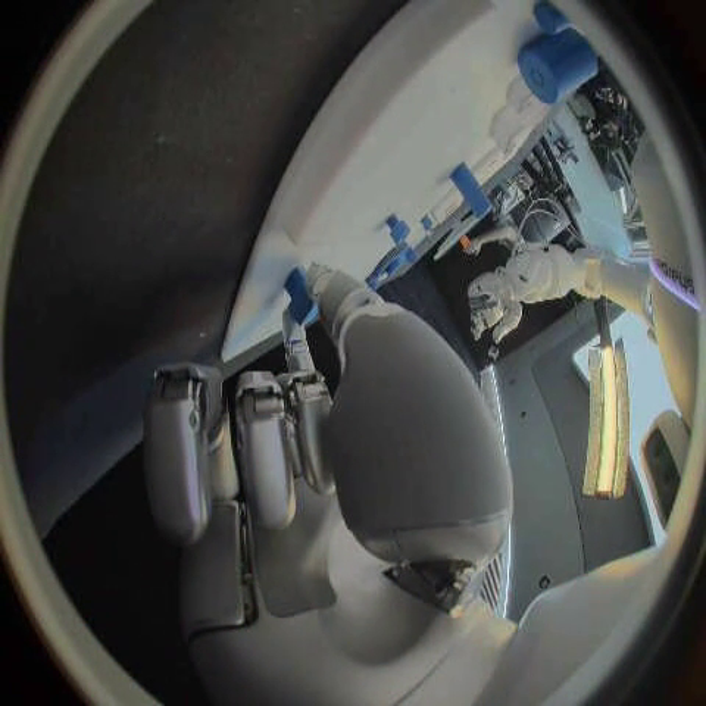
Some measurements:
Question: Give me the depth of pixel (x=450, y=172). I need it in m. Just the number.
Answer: 0.12

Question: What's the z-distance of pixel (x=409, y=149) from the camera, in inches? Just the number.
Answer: 3

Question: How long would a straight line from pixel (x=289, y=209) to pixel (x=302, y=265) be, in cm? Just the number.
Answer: 5

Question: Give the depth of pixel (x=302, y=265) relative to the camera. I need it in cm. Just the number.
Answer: 12

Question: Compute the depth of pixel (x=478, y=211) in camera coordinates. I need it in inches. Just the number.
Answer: 5

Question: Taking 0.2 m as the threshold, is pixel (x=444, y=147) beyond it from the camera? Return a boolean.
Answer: false

